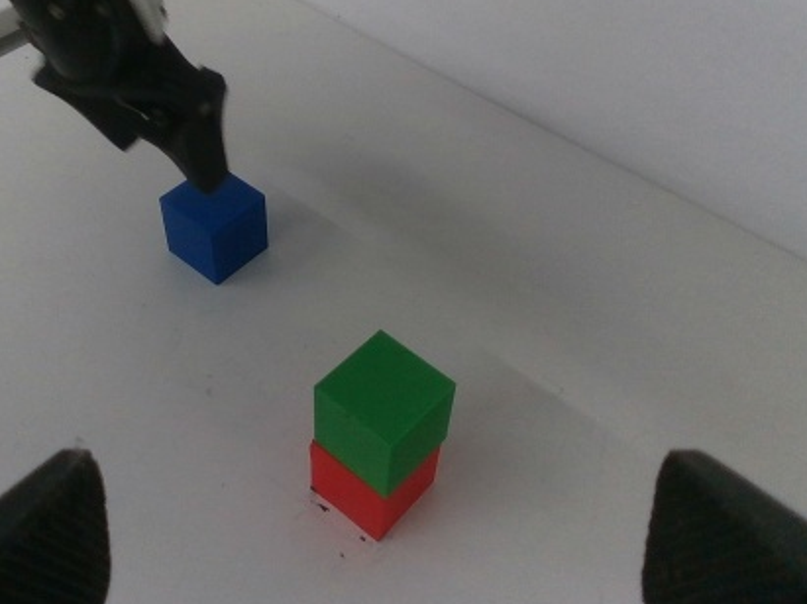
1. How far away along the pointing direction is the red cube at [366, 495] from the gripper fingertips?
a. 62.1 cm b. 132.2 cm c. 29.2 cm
c
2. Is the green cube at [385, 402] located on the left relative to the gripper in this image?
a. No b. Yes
a
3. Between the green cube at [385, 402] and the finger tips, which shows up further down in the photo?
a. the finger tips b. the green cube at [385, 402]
a
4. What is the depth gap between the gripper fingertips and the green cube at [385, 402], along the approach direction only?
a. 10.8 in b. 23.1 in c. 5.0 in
a
